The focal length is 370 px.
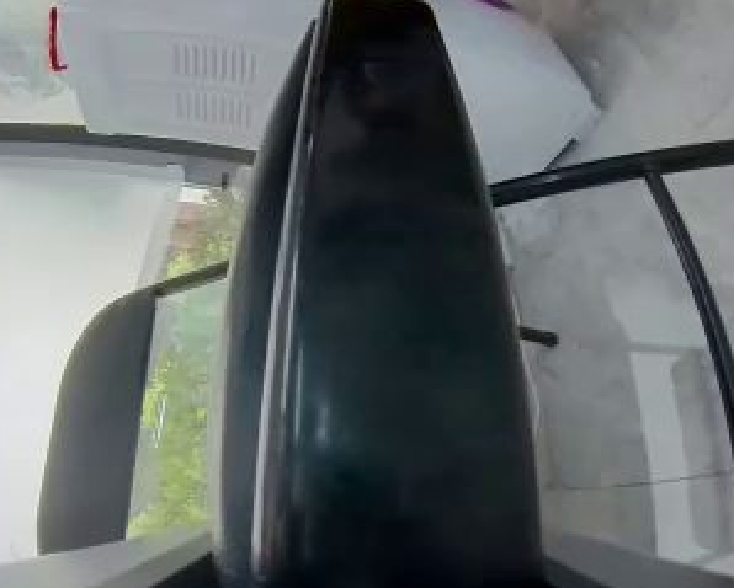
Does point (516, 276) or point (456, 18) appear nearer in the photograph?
point (456, 18)

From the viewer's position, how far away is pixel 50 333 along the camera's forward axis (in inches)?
29.09

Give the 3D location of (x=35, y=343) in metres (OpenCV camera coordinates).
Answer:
(-0.798, 0.097, 0.715)

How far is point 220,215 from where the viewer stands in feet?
3.49

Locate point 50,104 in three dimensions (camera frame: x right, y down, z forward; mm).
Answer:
(-1060, -677, 984)

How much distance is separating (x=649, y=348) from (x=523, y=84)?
40.8 cm

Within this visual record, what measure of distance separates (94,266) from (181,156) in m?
0.39

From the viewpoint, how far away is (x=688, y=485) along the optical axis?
1.015 ft

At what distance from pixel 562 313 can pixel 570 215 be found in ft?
0.54

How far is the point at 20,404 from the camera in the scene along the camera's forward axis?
644mm

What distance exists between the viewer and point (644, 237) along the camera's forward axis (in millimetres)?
438

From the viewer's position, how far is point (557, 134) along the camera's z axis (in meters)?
0.57

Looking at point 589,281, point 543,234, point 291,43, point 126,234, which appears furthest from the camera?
point 126,234

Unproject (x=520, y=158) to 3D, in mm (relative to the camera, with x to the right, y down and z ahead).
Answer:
(271, -245, 626)

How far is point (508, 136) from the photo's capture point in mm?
587

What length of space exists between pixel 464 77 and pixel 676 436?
0.54 m

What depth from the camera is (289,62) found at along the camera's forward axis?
472mm

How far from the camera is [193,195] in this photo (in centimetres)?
106.5

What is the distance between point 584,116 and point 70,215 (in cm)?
123.7

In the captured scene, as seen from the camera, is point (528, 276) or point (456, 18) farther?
point (528, 276)

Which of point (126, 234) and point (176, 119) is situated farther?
point (126, 234)

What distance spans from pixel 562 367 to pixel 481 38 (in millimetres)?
502

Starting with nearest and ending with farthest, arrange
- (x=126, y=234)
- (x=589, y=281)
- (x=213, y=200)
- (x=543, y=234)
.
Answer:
1. (x=589, y=281)
2. (x=543, y=234)
3. (x=126, y=234)
4. (x=213, y=200)
